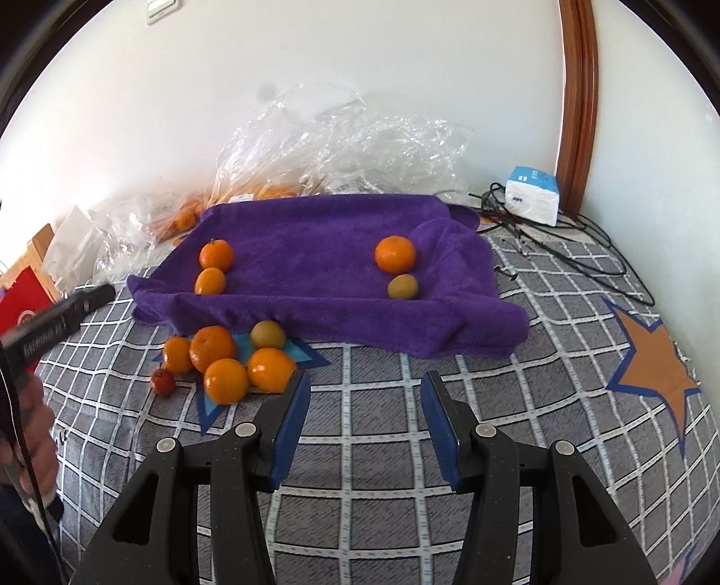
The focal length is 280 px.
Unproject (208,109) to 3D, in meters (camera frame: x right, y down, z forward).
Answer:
(-0.295, -0.371, 0.360)

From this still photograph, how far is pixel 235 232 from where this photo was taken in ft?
1.162

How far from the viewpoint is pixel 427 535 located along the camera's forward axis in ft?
0.357

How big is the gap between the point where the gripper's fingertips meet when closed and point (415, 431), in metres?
0.061

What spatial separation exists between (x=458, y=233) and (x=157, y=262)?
16.13 inches

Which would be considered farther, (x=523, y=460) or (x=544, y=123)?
(x=544, y=123)

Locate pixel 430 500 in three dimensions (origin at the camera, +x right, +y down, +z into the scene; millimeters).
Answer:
(37, 111, 127)

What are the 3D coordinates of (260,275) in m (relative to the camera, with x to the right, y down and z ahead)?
(-0.112, -0.033, 0.280)

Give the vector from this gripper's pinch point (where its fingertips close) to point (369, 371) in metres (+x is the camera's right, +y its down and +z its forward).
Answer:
(0.002, 0.011, 0.068)

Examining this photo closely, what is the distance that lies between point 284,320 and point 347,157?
1.008 ft

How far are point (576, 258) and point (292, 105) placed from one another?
0.509 meters

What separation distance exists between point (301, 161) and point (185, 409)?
15.86 inches

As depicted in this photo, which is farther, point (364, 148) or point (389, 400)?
point (364, 148)

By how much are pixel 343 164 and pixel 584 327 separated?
0.391 meters

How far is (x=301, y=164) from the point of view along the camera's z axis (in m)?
0.412

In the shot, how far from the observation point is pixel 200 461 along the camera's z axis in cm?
6.1

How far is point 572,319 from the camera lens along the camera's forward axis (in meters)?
0.210

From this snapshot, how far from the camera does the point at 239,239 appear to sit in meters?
0.343

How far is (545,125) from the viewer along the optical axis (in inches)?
15.16

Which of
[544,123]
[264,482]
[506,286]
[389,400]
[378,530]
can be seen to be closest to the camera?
[264,482]

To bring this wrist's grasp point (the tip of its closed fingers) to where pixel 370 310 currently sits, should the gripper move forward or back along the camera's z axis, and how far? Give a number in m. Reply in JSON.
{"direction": "forward", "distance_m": 0.067}

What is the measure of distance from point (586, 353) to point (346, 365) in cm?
20.4

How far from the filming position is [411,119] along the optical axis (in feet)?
1.116

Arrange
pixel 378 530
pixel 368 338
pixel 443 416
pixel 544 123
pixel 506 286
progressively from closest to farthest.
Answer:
1. pixel 443 416
2. pixel 378 530
3. pixel 368 338
4. pixel 506 286
5. pixel 544 123

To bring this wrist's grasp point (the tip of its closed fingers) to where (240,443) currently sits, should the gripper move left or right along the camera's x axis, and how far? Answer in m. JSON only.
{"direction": "left", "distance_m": 0.037}

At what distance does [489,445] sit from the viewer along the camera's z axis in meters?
0.067

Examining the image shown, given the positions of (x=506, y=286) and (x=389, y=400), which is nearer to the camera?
(x=389, y=400)
